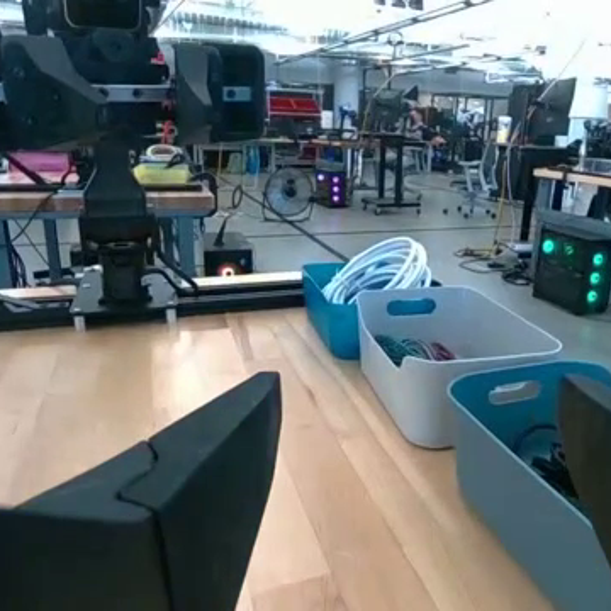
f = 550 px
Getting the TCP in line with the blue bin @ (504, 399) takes 89 millimetres right and 159 millimetres down.
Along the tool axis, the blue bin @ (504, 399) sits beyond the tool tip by 269 millimetres.
